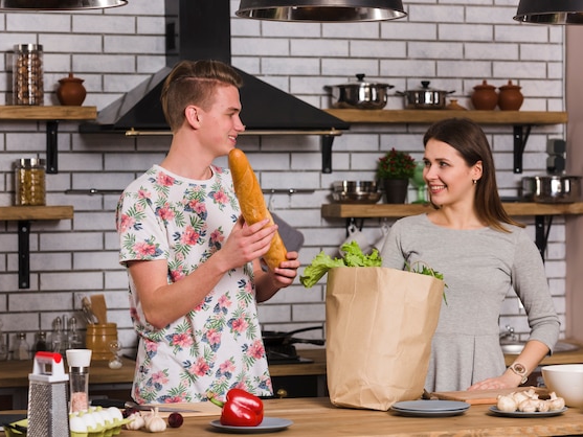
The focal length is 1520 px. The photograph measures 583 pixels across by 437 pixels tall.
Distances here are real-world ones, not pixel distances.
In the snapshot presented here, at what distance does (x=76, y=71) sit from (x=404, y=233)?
8.74 feet

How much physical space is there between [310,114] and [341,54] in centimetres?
83

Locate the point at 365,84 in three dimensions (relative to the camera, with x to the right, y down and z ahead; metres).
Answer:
(0.36, -0.65, 7.32)

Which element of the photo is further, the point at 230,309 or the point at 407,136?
the point at 407,136

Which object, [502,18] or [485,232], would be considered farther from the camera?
[502,18]

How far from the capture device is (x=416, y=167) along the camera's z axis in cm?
760

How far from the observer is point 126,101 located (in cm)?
688

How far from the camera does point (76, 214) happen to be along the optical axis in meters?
7.17

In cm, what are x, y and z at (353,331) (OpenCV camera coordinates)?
(16, 29, 395)

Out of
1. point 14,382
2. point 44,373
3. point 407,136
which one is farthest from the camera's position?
point 407,136

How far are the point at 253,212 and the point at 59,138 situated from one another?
325cm

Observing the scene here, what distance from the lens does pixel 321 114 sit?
6.95 meters

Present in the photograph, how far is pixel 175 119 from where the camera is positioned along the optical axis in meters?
4.43

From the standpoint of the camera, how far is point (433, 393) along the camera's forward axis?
169 inches

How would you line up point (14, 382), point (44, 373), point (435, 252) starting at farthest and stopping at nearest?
point (14, 382), point (435, 252), point (44, 373)

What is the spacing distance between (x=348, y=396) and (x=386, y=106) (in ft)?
13.0

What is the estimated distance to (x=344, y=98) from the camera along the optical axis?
292 inches

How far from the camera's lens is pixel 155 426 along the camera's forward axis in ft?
11.7

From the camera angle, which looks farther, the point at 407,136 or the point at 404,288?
the point at 407,136

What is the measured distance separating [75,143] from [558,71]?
8.70 feet

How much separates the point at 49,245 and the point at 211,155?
2.92 metres

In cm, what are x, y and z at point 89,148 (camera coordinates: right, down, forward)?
(-95, -33, 717)

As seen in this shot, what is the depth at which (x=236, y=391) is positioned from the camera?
3.59 m
